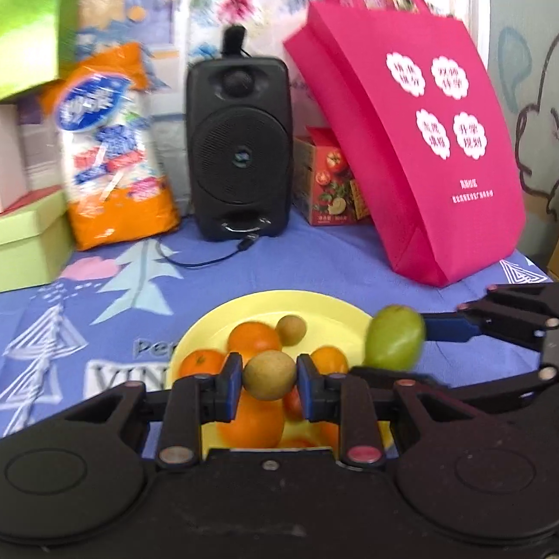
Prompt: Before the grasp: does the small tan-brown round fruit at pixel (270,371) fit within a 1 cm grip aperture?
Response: Nope.

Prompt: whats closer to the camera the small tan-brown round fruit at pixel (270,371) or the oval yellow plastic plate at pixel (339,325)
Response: The small tan-brown round fruit.

